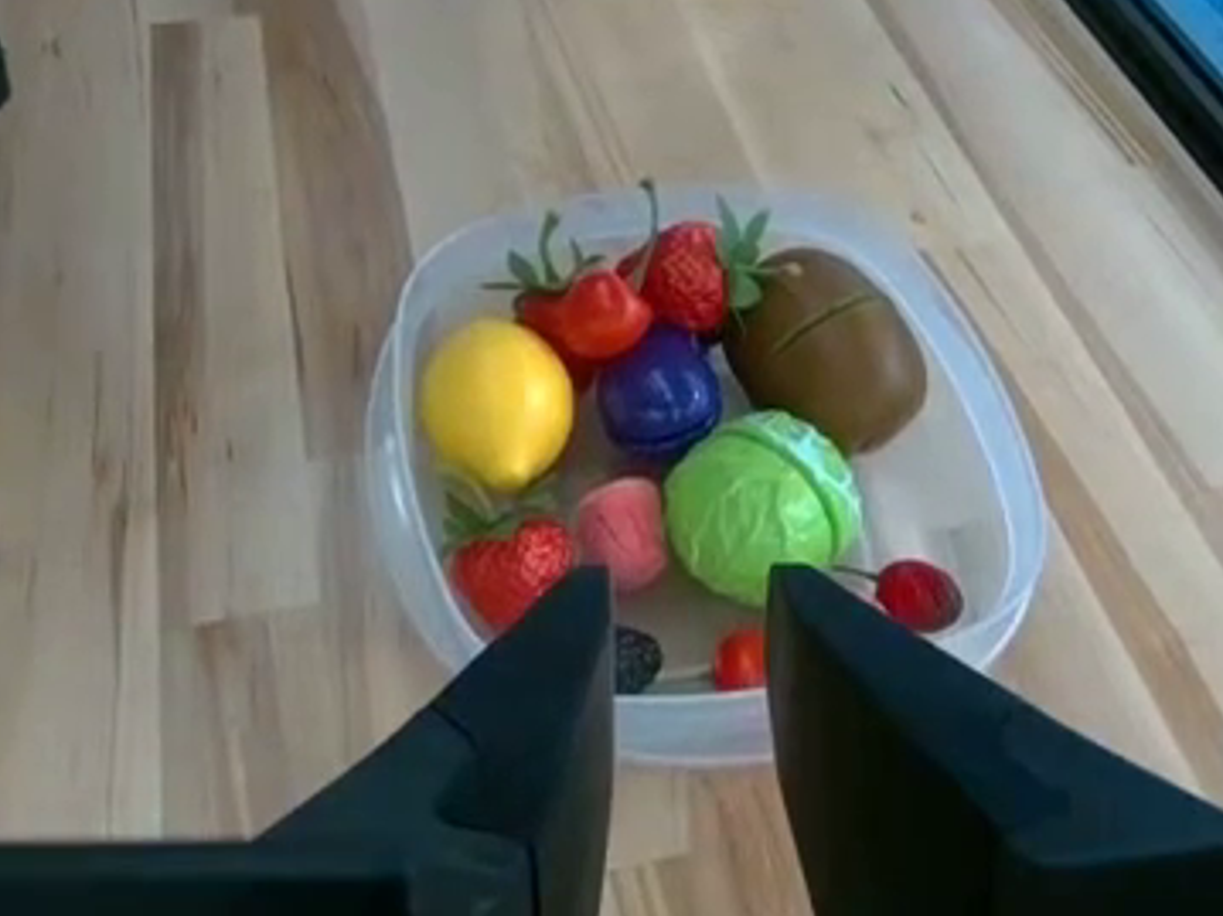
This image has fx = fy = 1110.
1. If the round green fruit seen at (761,498) stays put, which way does the lemon go to reach it, right or left?
right
2. If the robot picked up the round green fruit seen at (761,498), would it need to carry it left or right to reach the tupperware?
right
3. Looking at the picture, is the round green fruit seen at (761,498) down or up from the brown kiwi? Just say which.
down
4. Is the lemon too wide to fit between gripper fingers opened all the way to 20 millimeters?
Yes.
5. To get to the purple fruit seen at (659,393) in this view, which way must the tupperware slide, left or right?
left
